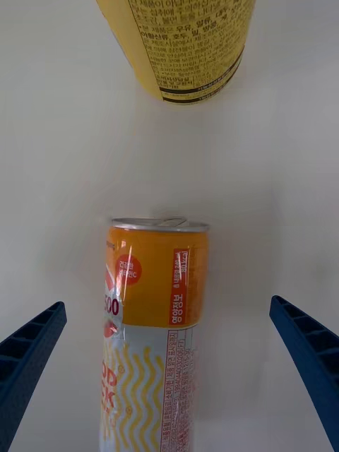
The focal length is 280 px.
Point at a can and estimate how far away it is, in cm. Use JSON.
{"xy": [157, 332], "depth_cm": 12.4}
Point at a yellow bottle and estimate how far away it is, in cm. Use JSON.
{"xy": [182, 42], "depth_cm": 9.7}
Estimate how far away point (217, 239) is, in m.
0.17
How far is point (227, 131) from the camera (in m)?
0.16
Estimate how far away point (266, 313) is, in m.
0.17
